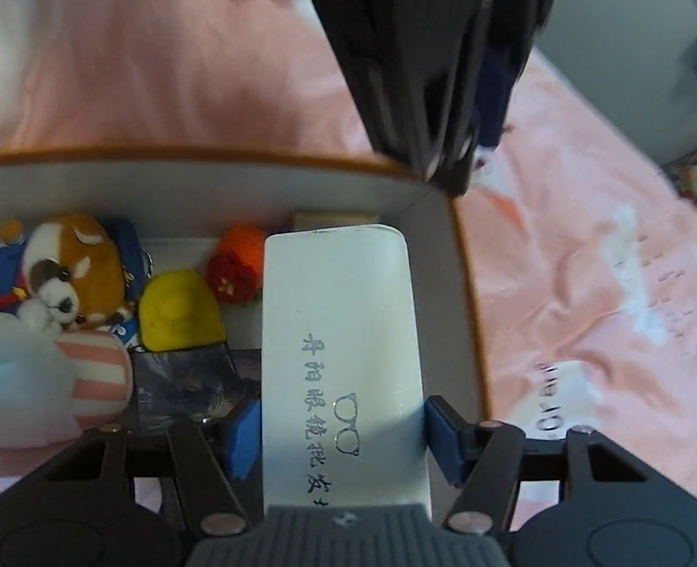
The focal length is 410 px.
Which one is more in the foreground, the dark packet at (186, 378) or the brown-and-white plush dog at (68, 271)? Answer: the brown-and-white plush dog
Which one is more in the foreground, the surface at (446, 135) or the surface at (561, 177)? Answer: the surface at (446, 135)
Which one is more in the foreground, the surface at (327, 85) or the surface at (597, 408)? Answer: the surface at (327, 85)
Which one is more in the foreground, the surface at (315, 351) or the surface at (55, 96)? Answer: the surface at (315, 351)
